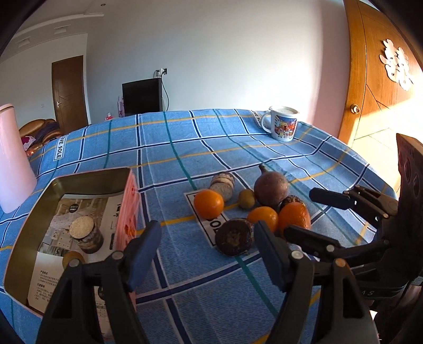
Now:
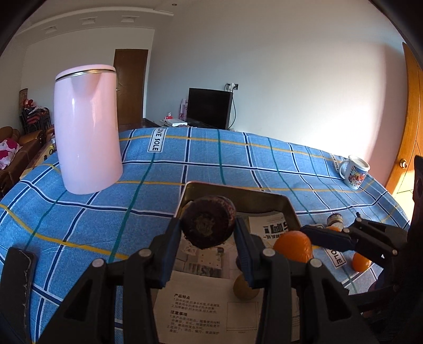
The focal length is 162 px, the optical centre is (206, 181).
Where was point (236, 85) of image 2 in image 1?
[165, 70]
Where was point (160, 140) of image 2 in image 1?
[62, 147]
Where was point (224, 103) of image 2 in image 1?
[155, 90]
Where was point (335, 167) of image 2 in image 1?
[257, 123]
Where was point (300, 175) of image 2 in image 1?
[202, 140]
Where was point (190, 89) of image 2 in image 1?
[123, 85]
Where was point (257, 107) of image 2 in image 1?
[188, 85]
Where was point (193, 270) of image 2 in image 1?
[52, 251]
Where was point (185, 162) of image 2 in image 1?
[79, 160]
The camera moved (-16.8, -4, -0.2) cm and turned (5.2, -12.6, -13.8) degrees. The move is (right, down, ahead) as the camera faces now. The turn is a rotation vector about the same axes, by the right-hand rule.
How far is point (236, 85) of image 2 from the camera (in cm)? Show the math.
Match in image 1: (165, 70)
Lens distortion: too large to triangulate
Estimated depth ≈ 154.8 cm
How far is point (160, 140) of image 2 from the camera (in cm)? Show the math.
Match in image 1: (62, 147)
Lens distortion: too large to triangulate
Estimated depth ≈ 38.1 cm
